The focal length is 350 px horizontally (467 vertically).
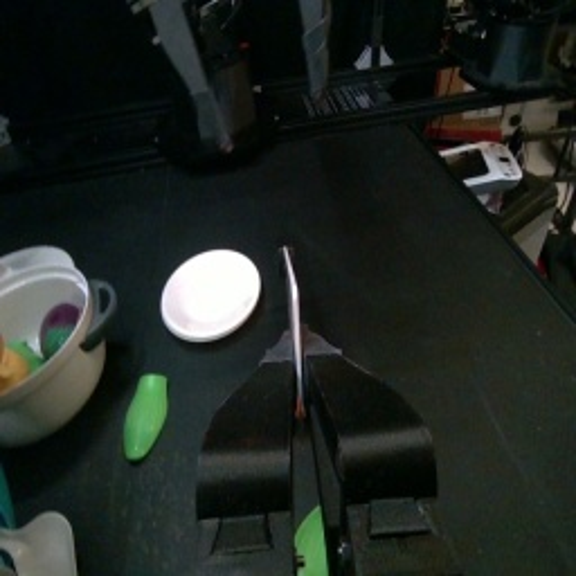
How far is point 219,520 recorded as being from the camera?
0.226 ft

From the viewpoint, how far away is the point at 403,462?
2.81 inches

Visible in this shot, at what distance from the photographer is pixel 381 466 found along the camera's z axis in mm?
71

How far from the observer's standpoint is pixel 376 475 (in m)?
0.07

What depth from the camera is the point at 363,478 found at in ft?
0.23
